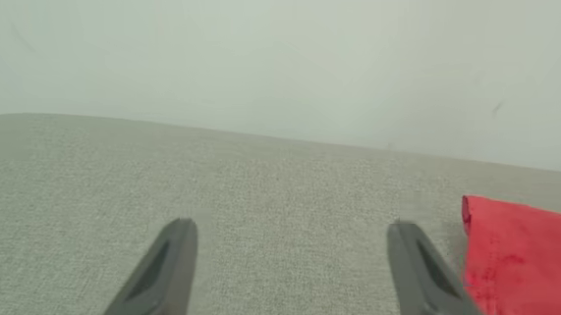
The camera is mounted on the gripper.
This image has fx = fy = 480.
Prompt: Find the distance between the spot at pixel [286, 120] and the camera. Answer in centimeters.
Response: 61.1 cm.

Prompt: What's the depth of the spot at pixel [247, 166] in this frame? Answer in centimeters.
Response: 36.3 cm.

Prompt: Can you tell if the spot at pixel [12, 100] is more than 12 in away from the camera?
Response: Yes.

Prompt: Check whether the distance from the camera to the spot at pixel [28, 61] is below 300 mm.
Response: No.

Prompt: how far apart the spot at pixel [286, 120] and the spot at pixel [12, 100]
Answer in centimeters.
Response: 34.8 cm.

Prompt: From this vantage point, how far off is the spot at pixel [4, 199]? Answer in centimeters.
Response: 29.7 cm.

